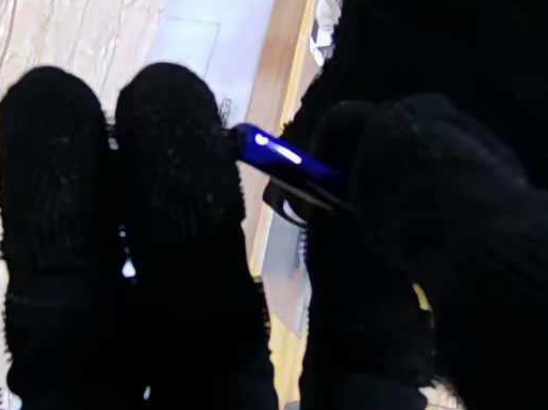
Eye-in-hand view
Guess how far the spot at x=179, y=237 is from the lens. Report lengths in centimetres. Tell me briefly.
From the viewpoint of this photo, the spot at x=179, y=237 is 9.1cm away.

Calculate the distance from the spot at x=313, y=10 to the spot at x=201, y=192. Report lengths in centimetres. Tell me briefly.
A string stretched from the spot at x=313, y=10 to the spot at x=201, y=192 would measure 53.1cm.

Would you say the spot at x=404, y=316 is behind the spot at x=180, y=140, depth-wise, from the camera's view? (Y/N)
Y.

Need depth of the spot at x=445, y=260 from the camera. Report lengths in centimetres. Tell me briefly.
Seen from the camera, the spot at x=445, y=260 lies at a depth of 7.3cm.

Report the point-to-point distance between the spot at x=179, y=237 and the spot at x=404, y=316. Report lengths in centimetres. Tell me briefly.
From the spot at x=179, y=237 to the spot at x=404, y=316 it is 5.1cm.

